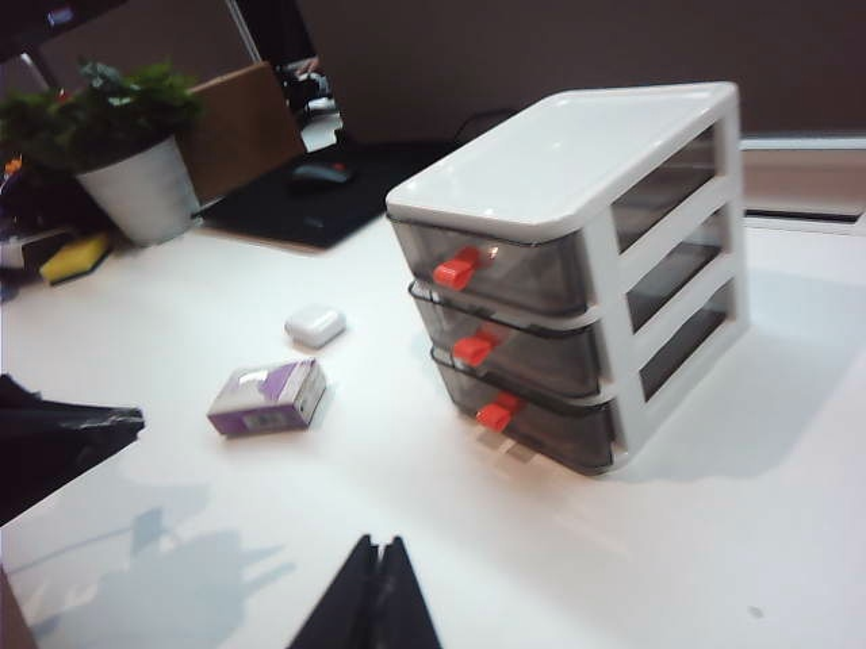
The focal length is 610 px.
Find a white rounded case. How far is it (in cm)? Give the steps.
Pixel: (315, 325)
Edges: (292, 341), (335, 310)
Span in pixels = √((335 - 292)² + (341 - 310)²) = 53 px
True span ≈ 4.8 cm
Distance from the camera = focal length · true span / span in pixels = 610 · 4.8 / 53 = 55.2 cm
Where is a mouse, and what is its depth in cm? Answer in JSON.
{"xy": [318, 171], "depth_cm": 85.7}
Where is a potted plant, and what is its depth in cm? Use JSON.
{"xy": [127, 148], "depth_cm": 91.4}
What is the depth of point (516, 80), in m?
0.731
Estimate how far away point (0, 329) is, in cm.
83.3
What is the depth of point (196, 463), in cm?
45.9
